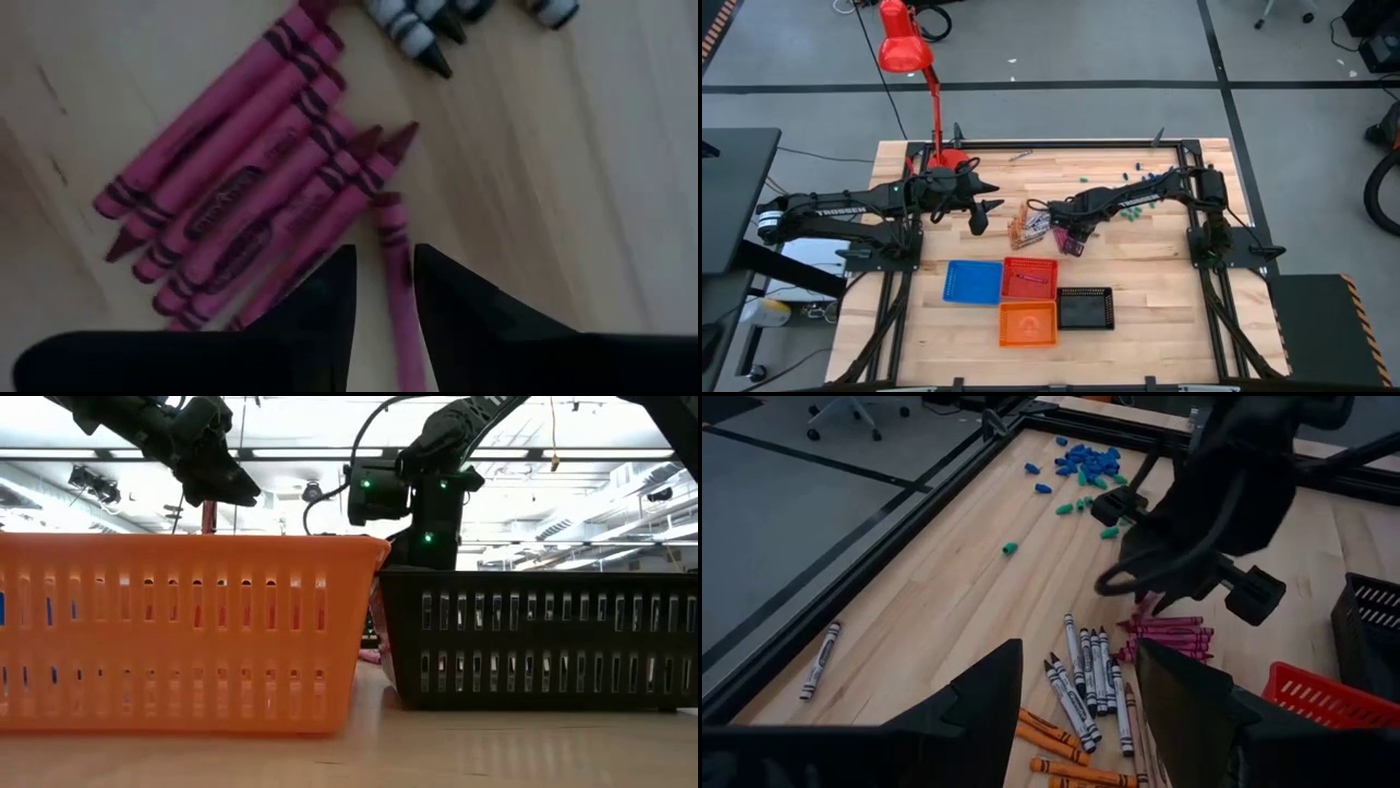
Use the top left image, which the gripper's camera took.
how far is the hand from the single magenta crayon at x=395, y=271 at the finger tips 0.6 centimeters
